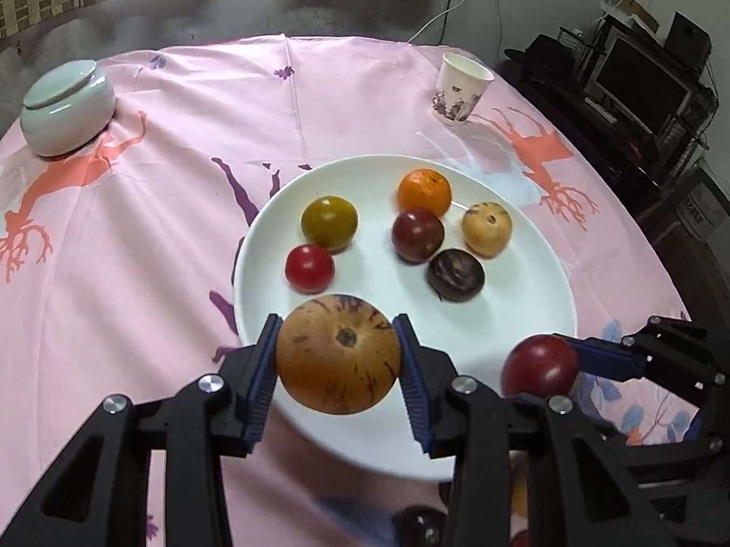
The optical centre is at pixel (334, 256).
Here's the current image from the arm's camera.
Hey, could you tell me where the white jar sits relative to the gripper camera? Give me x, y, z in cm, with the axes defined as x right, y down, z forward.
(-30.3, -14.9, 26.0)
